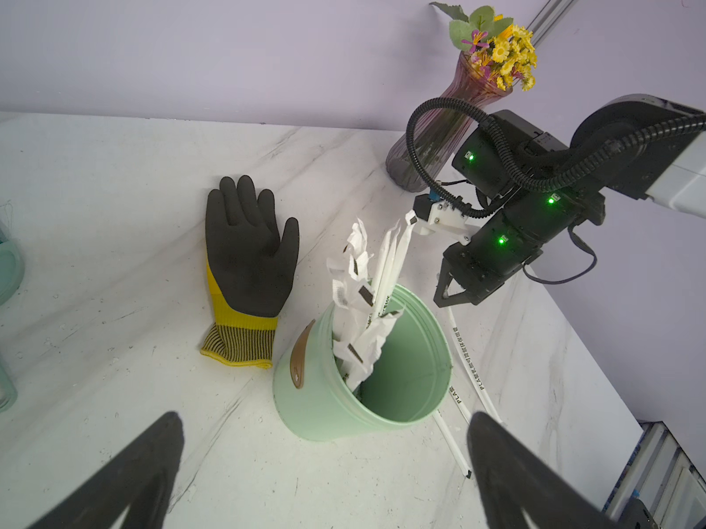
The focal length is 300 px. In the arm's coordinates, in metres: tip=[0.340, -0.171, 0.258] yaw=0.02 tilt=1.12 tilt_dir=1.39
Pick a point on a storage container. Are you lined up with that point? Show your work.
Storage container: pixel (325, 402)
Where the gripper would land if lowered vertically: (230, 464)
Error right in the picture ≈ 0.046 m
Error up in the picture ≈ 0.031 m
Picture right, in the arm's axes = (cos(yaw), sin(yaw)) = (cos(0.02), sin(0.02)) = (1.000, 0.020)
Picture up, in the arm's axes = (-sin(yaw), cos(yaw)) = (-0.020, 1.000)
Move = error right · picture right + error up · picture up = 0.046 · (1.000, 0.020) + 0.031 · (-0.020, 1.000) = (0.045, 0.032) m
Target = tip + move = (0.340, -0.171) + (0.045, 0.032) = (0.385, -0.139) m
Length of the move = √(0.045² + 0.032²) = 0.055 m
Lined up (within 0.02 m)? 0.055 ≥ 0.02, so no
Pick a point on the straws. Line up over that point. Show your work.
Straws: pixel (364, 293)
Where the gripper would land if lowered vertically: (230, 464)
Error right in the picture ≈ 0.025 m
Error up in the picture ≈ 0.060 m
Picture right, in the arm's axes = (cos(yaw), sin(yaw)) = (cos(0.02), sin(0.02)) = (1.000, 0.020)
Picture up, in the arm's axes = (-sin(yaw), cos(yaw)) = (-0.020, 1.000)
Move = error right · picture right + error up · picture up = 0.025 · (1.000, 0.020) + 0.060 · (-0.020, 1.000) = (0.024, 0.060) m
Target = tip + move = (0.340, -0.171) + (0.024, 0.060) = (0.364, -0.111) m
Length of the move = √(0.024² + 0.060²) = 0.065 m
Lined up already (within 0.02 m)? 0.065 ≥ 0.02, so no
